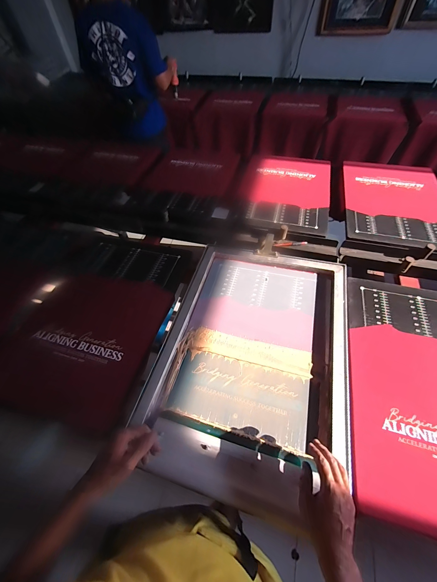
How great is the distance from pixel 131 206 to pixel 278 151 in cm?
116.0

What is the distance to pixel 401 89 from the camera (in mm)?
1651

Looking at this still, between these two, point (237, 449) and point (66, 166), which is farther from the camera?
point (66, 166)

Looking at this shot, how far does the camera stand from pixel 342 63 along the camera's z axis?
1696 mm

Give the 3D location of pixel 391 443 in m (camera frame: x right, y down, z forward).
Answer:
(0.371, 0.329, 0.526)

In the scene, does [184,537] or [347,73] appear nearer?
[184,537]

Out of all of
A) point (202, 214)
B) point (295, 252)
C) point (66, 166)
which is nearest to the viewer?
point (295, 252)

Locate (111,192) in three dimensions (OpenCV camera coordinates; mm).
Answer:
(-495, -458, 1134)

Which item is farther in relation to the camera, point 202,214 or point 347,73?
point 347,73

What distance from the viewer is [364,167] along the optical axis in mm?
1177

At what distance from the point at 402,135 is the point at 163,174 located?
136.3cm

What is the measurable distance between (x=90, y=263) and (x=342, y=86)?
2.085m

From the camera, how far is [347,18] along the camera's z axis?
153.7 cm

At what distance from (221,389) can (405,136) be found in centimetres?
175.6

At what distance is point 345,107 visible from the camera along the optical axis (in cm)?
153.1

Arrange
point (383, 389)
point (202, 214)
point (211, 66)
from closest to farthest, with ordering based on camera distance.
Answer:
point (383, 389) → point (202, 214) → point (211, 66)

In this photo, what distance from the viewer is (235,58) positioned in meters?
1.834

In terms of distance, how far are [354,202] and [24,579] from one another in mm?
1298

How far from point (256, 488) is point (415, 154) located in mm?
1894

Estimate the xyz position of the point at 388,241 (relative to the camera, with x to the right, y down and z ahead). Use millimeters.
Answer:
(599, -174, 865)

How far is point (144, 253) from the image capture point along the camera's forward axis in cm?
89.2

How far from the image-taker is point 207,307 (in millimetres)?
754

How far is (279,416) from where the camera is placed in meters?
0.557
